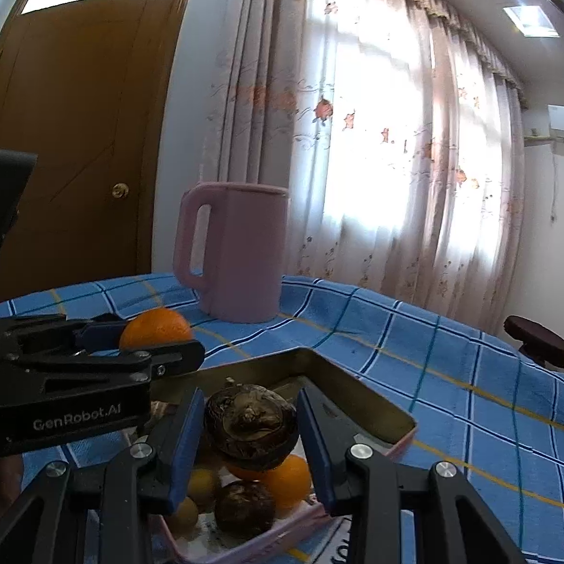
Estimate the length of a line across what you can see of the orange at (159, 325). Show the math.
True size ~ 4.0 cm
Edges: (122, 332), (187, 321)
Size in the image = sqrt((187 - 122)**2 + (332 - 321)**2) = 66 px
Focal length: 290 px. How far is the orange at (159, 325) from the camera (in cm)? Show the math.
Distance from the camera = focal length * true size / size in the image = 290 * 4.0 / 66 = 17.6 cm
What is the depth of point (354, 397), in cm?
25.1
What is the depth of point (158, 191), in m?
0.977
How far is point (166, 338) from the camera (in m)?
0.161
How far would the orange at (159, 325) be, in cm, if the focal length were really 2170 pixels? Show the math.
Distance from the camera = focal length * true size / size in the image = 2170 * 4.0 / 66 = 131.5 cm
